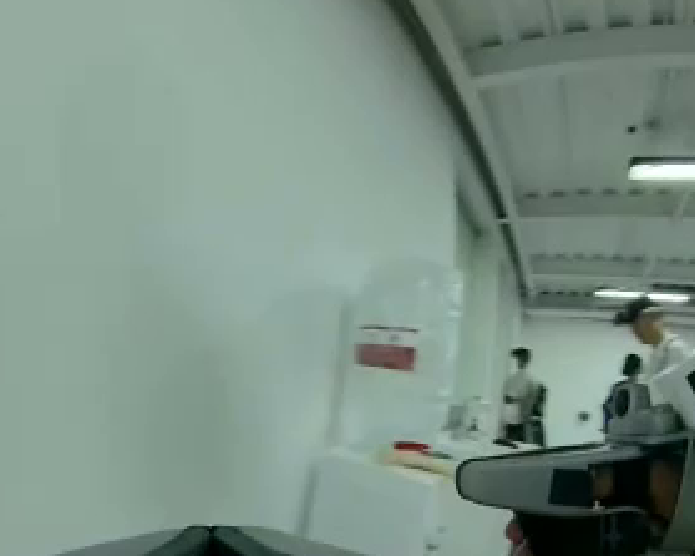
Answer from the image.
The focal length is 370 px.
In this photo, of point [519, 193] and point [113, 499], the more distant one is point [519, 193].
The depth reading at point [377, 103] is 138.0 centimetres.
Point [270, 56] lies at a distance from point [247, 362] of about 72.2 centimetres.
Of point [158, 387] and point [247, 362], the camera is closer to point [158, 387].
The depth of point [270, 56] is 85.6 centimetres.
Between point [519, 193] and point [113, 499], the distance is 376.5 centimetres.
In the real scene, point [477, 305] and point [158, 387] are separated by 322.1 centimetres, point to point.
